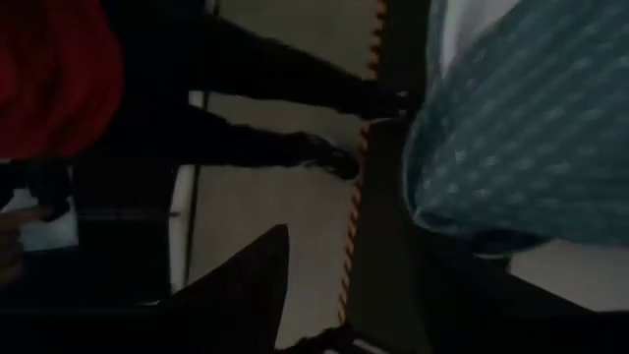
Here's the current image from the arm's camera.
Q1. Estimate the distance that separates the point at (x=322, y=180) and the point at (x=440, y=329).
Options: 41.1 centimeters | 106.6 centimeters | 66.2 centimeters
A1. 106.6 centimeters

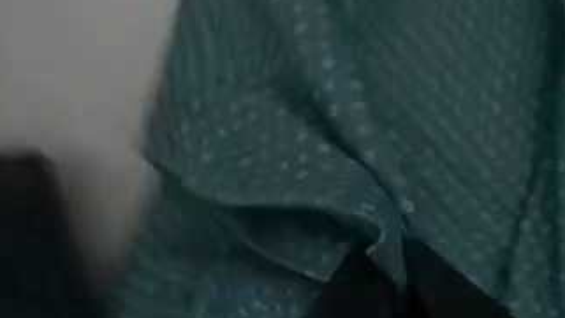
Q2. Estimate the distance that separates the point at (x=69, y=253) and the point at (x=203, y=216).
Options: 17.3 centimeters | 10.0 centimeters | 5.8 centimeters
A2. 5.8 centimeters

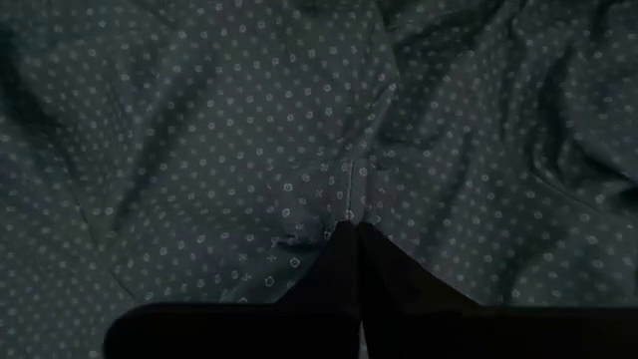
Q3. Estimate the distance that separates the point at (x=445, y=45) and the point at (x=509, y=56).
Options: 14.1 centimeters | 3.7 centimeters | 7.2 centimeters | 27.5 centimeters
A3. 3.7 centimeters

